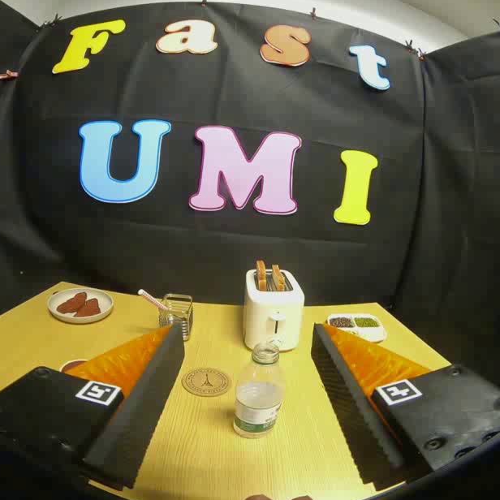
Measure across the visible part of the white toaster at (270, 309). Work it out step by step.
Actual span ≈ 12.0 cm
Edge pixels: (243, 309), (302, 310)
Span in the image = sqrt((302 - 243)^2 + (310 - 309)^2) = 59 px
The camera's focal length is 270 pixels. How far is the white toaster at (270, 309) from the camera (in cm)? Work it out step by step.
Depth = focal length * actual span / span in the image = 270 * 12.0 / 59 = 54.9 cm
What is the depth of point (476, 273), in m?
0.687
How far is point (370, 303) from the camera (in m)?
0.808
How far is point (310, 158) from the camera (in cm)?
82.5
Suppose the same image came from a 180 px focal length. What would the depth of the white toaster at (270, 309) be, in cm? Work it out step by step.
Depth = focal length * actual span / span in the image = 180 * 12.0 / 59 = 36.6 cm
